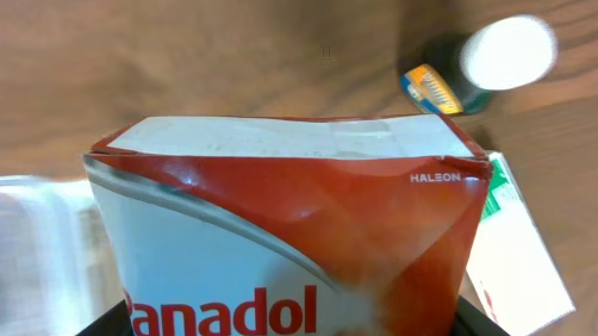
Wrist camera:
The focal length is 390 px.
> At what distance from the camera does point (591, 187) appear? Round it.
~29cm
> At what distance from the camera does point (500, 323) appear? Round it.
~26cm
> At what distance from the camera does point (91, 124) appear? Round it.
~27cm
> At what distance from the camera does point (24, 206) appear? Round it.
~27cm
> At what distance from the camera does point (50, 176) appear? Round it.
~27cm
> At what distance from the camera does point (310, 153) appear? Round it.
~7cm
